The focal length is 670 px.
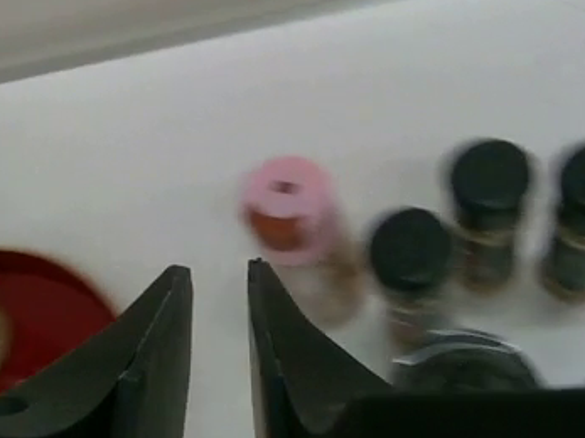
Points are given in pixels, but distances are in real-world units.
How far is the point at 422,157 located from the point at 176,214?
17.3 centimetres

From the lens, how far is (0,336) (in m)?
0.425

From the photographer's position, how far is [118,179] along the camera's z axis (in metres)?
0.491

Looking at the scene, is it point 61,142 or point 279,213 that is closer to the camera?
point 279,213

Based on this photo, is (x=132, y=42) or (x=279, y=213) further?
(x=132, y=42)

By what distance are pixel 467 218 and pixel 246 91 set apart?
0.242 m

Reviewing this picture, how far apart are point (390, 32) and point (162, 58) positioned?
18.7 centimetres

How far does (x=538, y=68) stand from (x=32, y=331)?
1.269 ft

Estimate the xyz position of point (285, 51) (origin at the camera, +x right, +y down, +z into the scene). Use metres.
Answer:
(-0.006, -0.132, 0.516)

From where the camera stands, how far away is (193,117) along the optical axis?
50.5 cm

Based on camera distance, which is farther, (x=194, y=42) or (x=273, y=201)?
(x=194, y=42)

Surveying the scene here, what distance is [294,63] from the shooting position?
509 mm

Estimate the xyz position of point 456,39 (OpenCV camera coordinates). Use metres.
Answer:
(0.118, -0.130, 0.484)

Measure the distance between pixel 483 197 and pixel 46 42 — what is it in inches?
17.40

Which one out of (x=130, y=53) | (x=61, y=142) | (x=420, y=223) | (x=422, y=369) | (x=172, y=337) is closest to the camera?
(x=172, y=337)

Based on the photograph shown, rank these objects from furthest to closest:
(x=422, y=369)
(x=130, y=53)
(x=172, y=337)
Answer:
(x=130, y=53)
(x=422, y=369)
(x=172, y=337)

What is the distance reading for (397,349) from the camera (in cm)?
38.8

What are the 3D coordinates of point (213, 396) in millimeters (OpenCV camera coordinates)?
(-48, 105, 396)

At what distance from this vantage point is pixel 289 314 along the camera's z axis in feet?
0.361

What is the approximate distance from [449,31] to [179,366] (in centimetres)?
43.0

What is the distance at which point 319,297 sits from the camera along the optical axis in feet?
1.256

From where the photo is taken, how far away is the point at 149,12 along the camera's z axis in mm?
557

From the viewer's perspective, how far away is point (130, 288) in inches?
17.49
